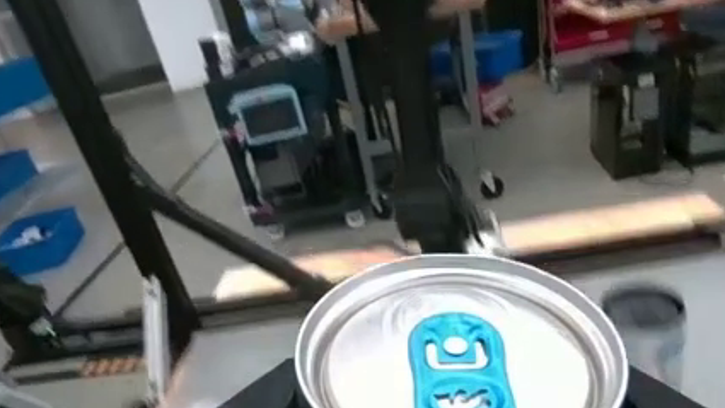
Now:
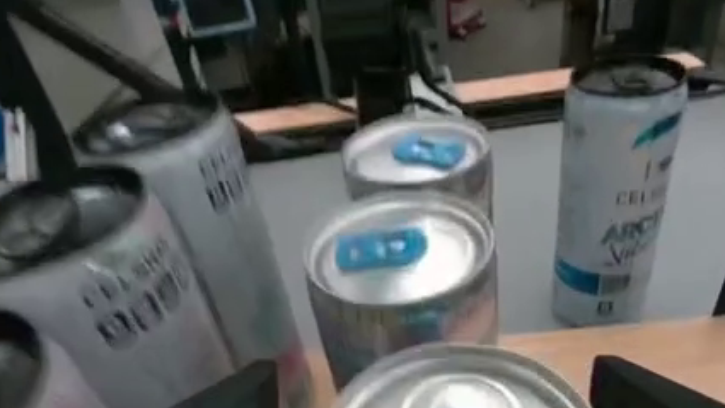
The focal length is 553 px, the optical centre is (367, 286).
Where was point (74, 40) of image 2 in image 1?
[203, 228]
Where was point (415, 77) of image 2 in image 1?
[470, 241]
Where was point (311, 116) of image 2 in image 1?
[377, 260]
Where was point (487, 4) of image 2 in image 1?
[516, 89]
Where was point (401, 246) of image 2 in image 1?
out of view
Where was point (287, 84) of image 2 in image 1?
[334, 180]
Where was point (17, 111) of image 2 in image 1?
[152, 278]
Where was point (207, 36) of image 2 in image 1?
[263, 143]
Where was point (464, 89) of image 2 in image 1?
[511, 236]
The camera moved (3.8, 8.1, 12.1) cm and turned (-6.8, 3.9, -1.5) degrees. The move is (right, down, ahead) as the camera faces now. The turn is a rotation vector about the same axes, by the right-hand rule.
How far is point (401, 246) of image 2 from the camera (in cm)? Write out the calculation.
Match in image 1: out of view, so can't triangulate
Estimated depth ≈ 15.1 cm
